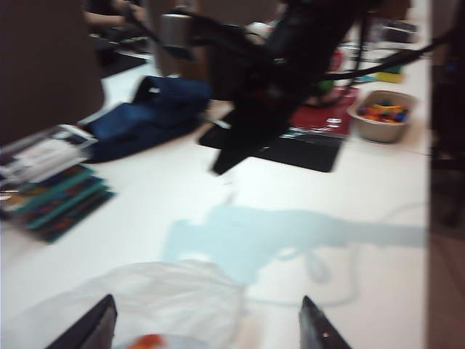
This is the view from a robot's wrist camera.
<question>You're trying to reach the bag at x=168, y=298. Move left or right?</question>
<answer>Easy: left.</answer>
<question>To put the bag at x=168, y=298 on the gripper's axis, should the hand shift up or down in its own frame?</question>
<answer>It's down.</answer>
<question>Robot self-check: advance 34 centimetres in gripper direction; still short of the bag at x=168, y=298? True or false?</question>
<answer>False</answer>
